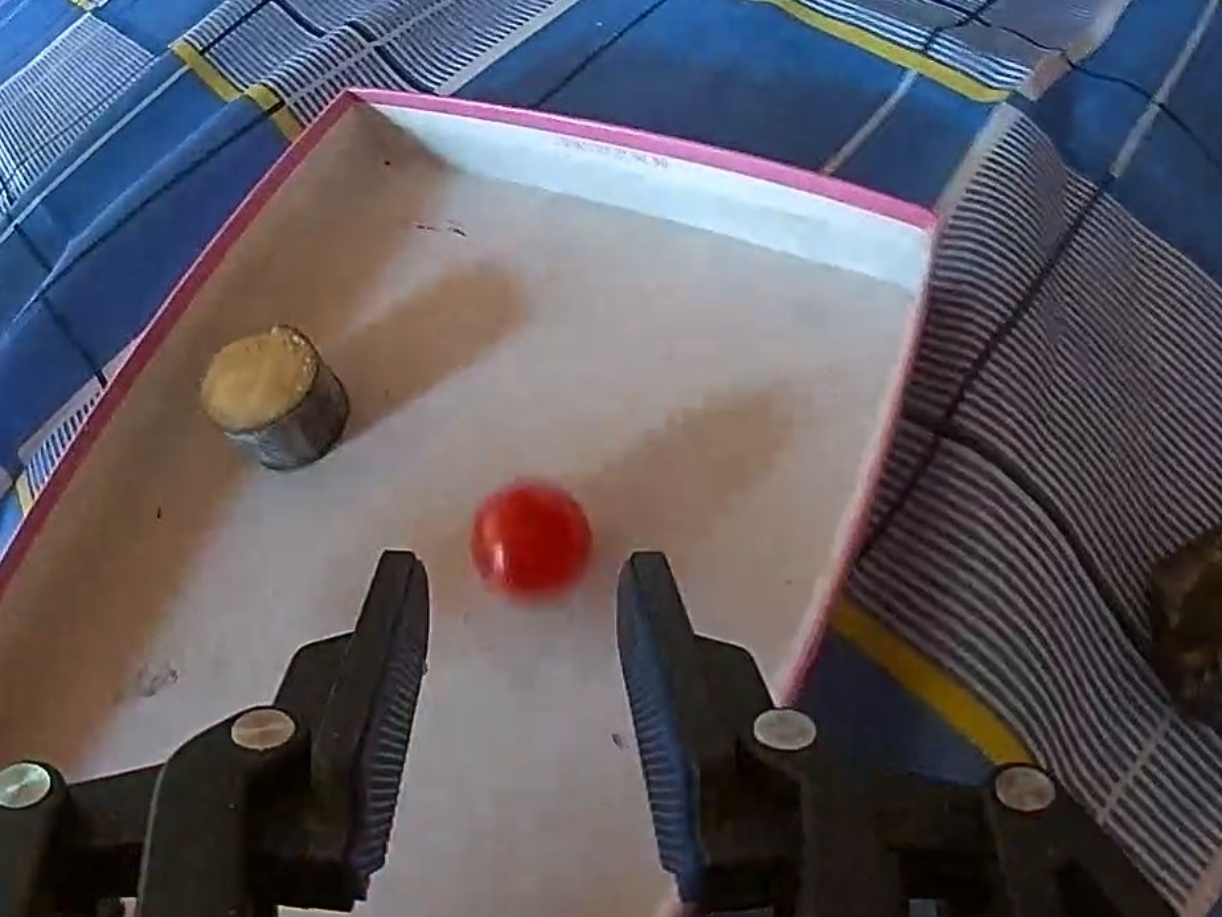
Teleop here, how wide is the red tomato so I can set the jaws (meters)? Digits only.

0.025

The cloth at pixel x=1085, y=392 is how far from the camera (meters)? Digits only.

0.165

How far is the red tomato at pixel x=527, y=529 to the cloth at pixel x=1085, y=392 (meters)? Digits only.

0.140

